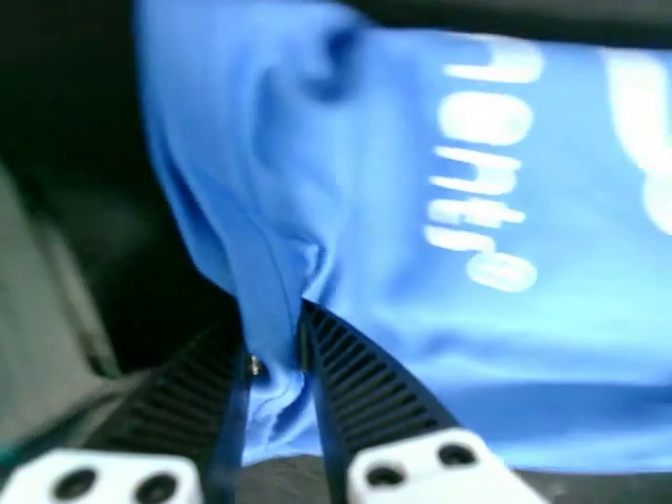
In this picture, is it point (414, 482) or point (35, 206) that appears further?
point (35, 206)

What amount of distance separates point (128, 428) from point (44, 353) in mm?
95

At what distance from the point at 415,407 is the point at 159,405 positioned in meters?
0.047

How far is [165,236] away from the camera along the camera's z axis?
14.1 cm

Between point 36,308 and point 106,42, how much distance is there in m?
0.084

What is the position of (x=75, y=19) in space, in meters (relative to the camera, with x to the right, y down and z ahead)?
(-0.062, -0.056, 0.119)

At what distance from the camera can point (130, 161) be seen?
0.132 metres

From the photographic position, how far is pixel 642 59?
120 millimetres

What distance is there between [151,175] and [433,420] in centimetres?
9.8

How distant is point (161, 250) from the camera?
0.467 ft

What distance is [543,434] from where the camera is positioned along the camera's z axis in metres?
0.159

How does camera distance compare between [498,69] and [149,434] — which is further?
[498,69]

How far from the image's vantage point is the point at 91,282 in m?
0.146

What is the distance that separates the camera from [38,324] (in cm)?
15.2

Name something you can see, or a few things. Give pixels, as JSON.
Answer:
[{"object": "blue shirt", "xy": [441, 211]}]

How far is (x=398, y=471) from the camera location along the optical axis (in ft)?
0.242

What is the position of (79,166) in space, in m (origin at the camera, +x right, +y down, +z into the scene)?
(-0.068, -0.022, 0.133)
